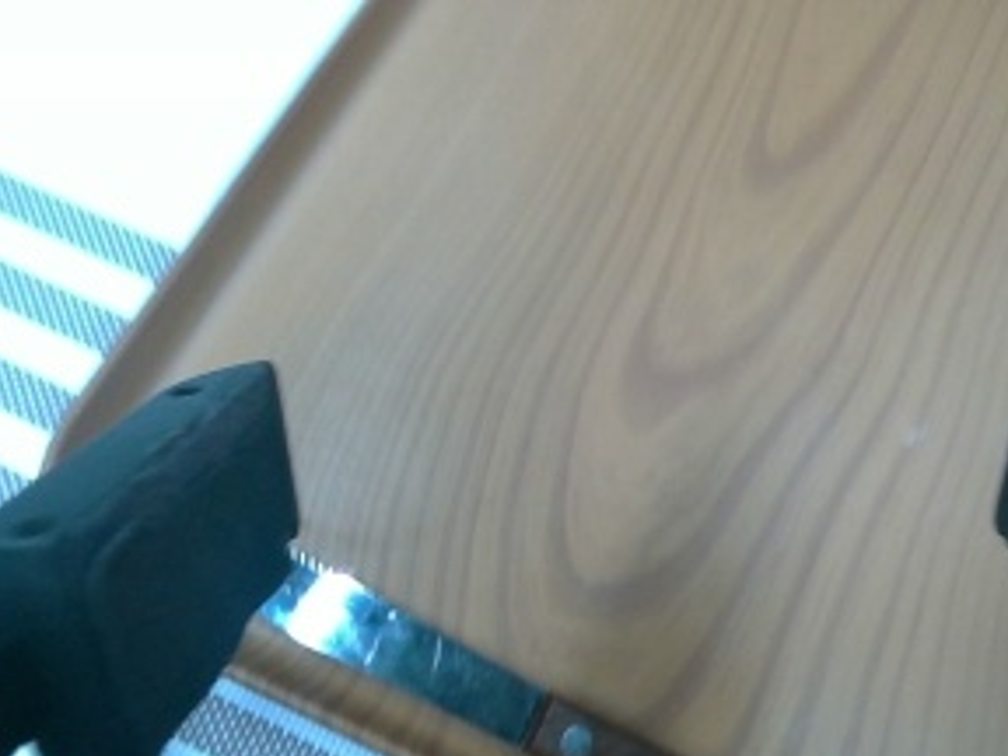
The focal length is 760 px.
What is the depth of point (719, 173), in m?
0.213
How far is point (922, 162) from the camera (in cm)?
21.6
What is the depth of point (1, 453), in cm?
18.3
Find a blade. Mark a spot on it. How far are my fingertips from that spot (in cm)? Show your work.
Where the fingertips would meet: pixel (659, 433), depth: about 11.2 cm
Blade: pixel (327, 610), depth: about 16.9 cm
Forward = object depth - fingertip depth = 16.9 - 11.2 = 5.7 cm
Right of the fingertips: about -6.9 cm
Down from the fingertips: about 4.1 cm
Straight-line distance = sqrt(forward^2 + right^2 + down^2) = sqrt(5.7^2 + (-6.9)^2 + 4.1^2) = 9.8 cm
